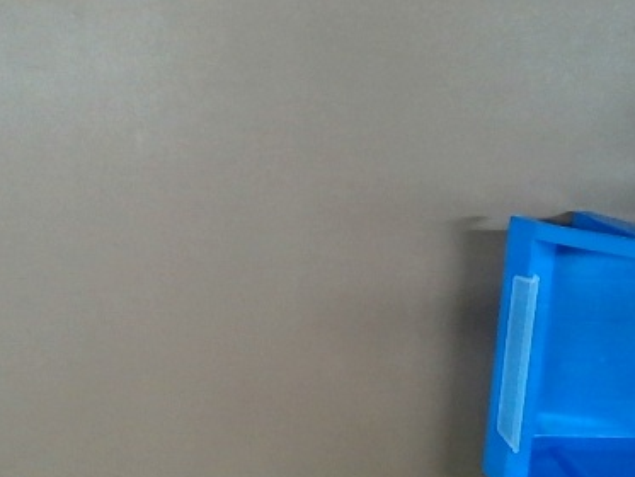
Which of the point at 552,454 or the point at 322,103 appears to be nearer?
the point at 322,103

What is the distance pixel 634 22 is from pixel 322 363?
0.399 metres

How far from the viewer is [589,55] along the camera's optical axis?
1.929 feet

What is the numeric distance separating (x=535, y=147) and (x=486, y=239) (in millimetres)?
90

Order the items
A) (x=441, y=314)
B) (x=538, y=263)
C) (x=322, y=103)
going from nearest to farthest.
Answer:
(x=538, y=263)
(x=322, y=103)
(x=441, y=314)

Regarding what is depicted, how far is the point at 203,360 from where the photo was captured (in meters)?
0.620

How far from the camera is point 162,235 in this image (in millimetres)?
598

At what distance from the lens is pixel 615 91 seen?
594 millimetres

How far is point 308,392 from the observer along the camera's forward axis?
63.0cm

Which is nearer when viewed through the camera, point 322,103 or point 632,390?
point 322,103

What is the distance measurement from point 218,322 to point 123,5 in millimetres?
292

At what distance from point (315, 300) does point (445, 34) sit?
0.843ft

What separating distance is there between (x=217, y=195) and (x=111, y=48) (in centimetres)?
15.5

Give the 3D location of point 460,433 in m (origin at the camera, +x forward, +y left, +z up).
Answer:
(0.644, -0.138, -0.190)

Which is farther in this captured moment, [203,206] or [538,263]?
[203,206]

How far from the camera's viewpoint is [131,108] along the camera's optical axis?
0.577 m

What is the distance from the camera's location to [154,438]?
2.073 ft

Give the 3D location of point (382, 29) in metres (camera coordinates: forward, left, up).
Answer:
(0.576, -0.054, 0.176)

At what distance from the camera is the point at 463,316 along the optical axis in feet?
2.048

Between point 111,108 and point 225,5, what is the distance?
13.2 centimetres

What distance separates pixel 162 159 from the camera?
23.08 inches

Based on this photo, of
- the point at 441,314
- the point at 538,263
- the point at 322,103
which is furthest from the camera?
the point at 441,314

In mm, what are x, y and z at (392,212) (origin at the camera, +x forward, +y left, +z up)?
(604, -66, 23)
